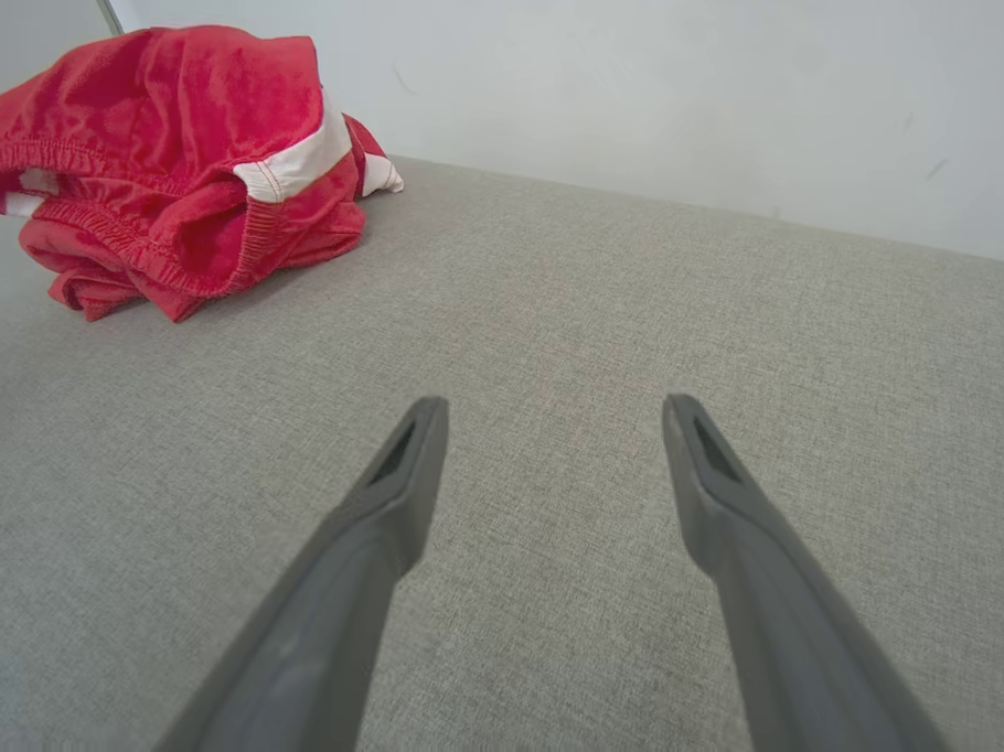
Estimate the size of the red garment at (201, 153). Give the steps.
True size ≈ 18.0 cm
Edges: (22, 228), (326, 102)
Apparent size = √((326 − 22)² + (228 − 102)²) = 329 px
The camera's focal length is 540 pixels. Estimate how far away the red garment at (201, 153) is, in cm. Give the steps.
Depth = focal length × true size / apparent size = 540 × 18.0 / 329 = 29.5 cm
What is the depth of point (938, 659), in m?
0.16
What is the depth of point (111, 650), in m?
0.18
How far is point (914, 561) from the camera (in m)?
0.18
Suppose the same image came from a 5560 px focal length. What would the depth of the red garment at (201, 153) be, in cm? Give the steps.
Depth = focal length × true size / apparent size = 5560 × 18.0 / 329 = 304.2 cm
